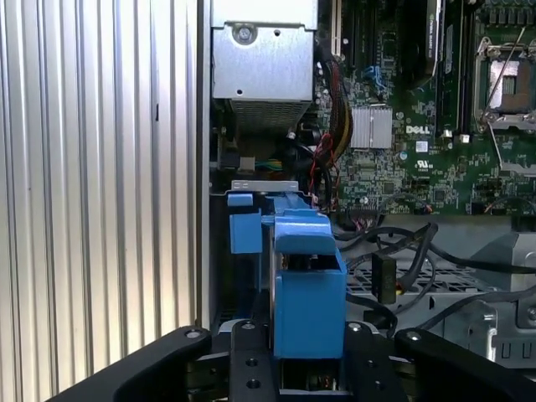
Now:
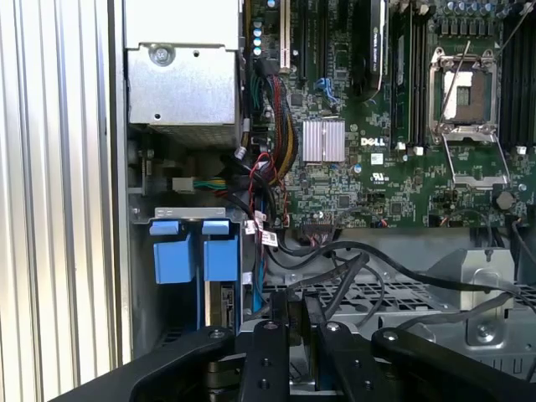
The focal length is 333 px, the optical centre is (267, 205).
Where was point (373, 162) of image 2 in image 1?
[417, 150]
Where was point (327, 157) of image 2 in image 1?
[374, 143]
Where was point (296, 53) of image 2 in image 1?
[346, 41]
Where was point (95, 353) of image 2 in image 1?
[143, 332]
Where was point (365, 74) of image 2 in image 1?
[419, 61]
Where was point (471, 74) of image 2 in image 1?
[517, 63]
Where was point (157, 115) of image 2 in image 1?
[239, 91]
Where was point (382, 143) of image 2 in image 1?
[427, 131]
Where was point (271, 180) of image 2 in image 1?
[327, 162]
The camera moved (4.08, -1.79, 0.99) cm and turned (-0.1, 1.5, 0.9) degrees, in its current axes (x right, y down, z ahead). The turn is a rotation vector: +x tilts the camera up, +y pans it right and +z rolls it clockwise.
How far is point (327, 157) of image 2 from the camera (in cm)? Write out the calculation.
Same point in image 1: (374, 143)
Lens distortion: small
Corrected for the turn = (374, 143) rotated by (0.1, -1.5, -0.9) degrees = (364, 141)
Shift in x = 364 − 327 = 37 px
Pixels from centre = 364 − 267 = 97 px
Depth = (focal length × move right − pixels from centre × move ahead) ÷ shift = (333 × 4.08 − 97 × 0.99) ÷ 37 = (1358.64 − 96.03) ÷ 37 = 1262.61 ÷ 37 = 34.1 cm
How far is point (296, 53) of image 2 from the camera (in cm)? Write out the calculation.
Same point in image 1: (346, 41)
Lens distortion: small
Corrected for the turn = (346, 41) rotated by (0.1, -1.5, -0.9) degrees = (334, 40)
Shift in x = 334 − 296 = 38 px
Pixels from centre = 334 − 267 = 67 px
Depth = (focal length × move right − pixels from centre × move ahead) ÷ shift = (333 × 4.08 − 67 × 0.99) ÷ 38 = (1358.64 − 66.33) ÷ 38 = 1292.31 ÷ 38 = 34.0 cm
